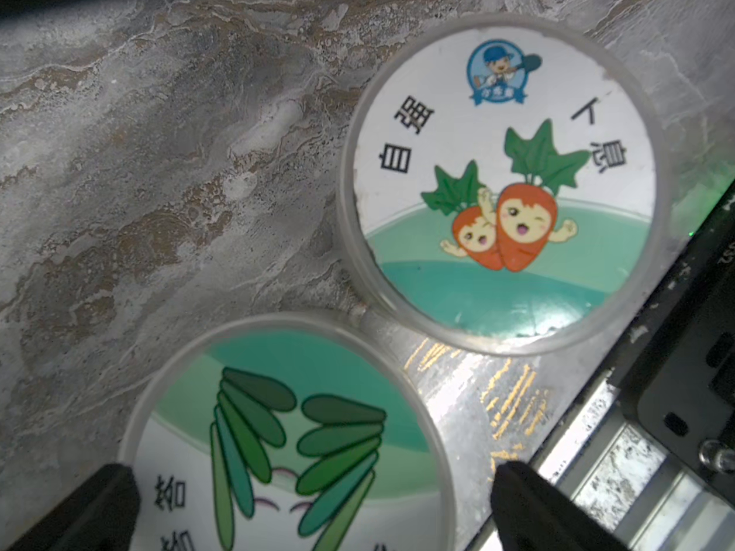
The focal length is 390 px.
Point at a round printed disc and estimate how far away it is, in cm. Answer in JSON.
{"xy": [282, 451], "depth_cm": 8.8}
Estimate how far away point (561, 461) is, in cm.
17.3
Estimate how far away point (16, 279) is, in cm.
19.0
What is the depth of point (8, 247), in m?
0.19
